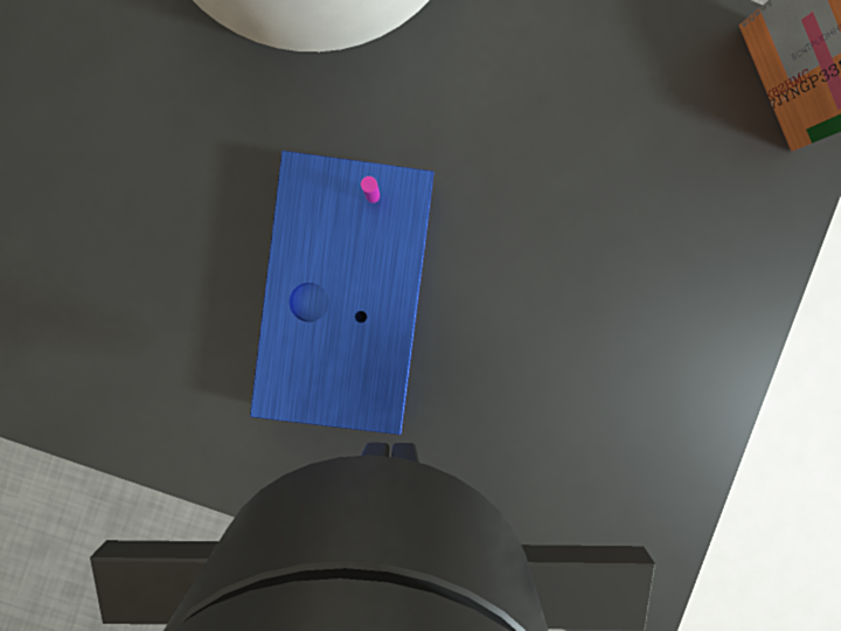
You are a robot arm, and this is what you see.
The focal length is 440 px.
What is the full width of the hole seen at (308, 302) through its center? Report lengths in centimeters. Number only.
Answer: 1.9
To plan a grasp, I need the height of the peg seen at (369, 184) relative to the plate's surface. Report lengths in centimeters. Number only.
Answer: 1.9
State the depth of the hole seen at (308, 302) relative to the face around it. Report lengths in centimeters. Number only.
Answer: 0.7
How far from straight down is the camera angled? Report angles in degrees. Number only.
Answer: 2
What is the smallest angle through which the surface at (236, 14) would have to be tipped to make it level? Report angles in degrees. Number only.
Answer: 86
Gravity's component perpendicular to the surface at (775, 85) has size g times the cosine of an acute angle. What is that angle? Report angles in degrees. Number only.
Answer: 90
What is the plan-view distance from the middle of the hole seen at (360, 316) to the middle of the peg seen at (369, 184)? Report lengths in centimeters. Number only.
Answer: 5.8
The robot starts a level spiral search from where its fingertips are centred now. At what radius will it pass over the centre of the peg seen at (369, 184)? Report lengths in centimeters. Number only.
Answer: 10.4
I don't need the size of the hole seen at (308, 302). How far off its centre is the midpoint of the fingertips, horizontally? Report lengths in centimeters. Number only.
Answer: 6.7
